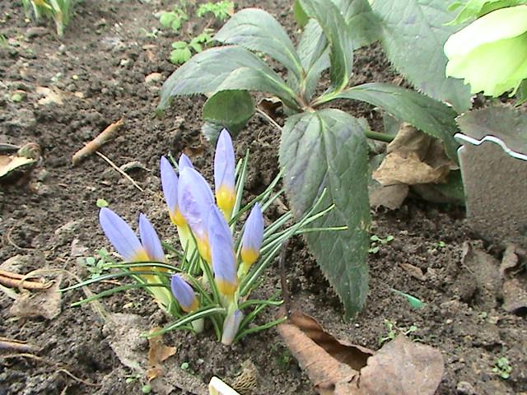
A string stretched from the crocus flower at pixel (196, 206) to the dead leaf at pixel (413, 160) would measure 170 millimeters.
The distance between the camera and the small twig at pixel (284, 279) comes out to 495 millimeters.
In the real scene, the large green leaf at pixel (346, 189) and the small twig at pixel (284, 279) are separated by 54 millimeters, point to point.
